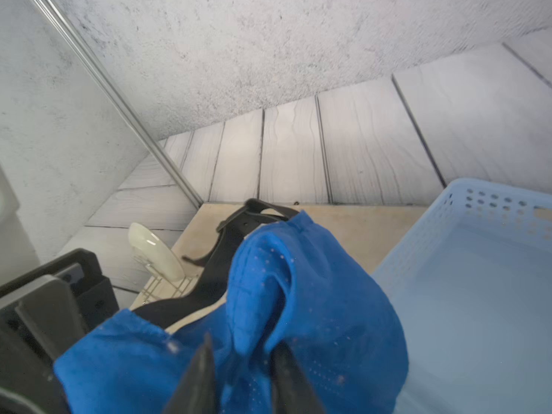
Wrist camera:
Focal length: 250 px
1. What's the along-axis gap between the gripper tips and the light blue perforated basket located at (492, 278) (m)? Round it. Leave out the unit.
0.20
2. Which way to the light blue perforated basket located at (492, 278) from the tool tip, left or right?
right
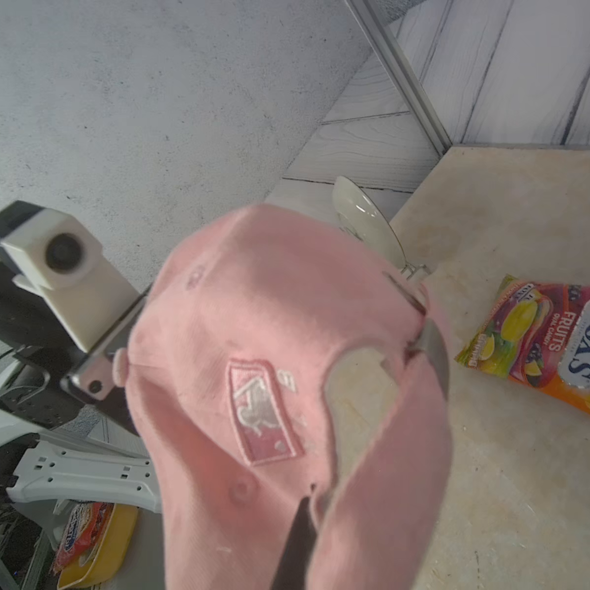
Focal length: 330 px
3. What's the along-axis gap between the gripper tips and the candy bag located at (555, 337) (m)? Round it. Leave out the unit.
0.24
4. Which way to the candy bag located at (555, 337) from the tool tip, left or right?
right
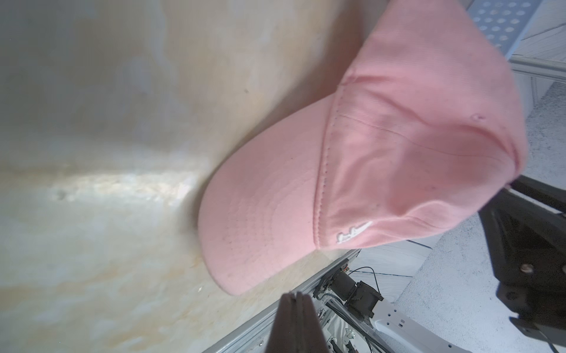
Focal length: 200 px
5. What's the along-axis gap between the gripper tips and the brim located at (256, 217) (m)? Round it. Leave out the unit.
0.04
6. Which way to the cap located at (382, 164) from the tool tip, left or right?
right
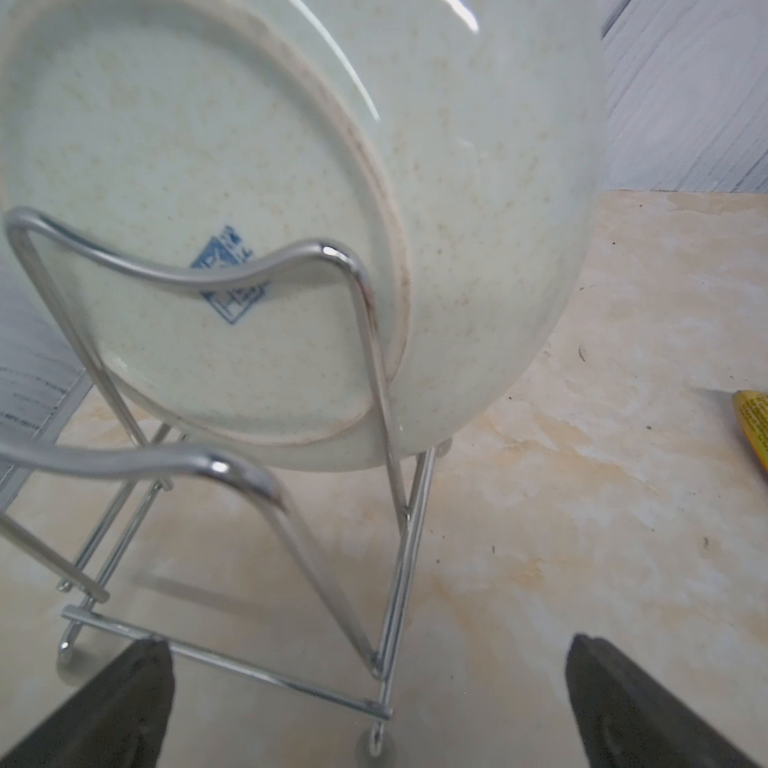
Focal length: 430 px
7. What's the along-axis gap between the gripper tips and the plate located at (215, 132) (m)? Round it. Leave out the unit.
0.03
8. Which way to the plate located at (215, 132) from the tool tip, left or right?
left
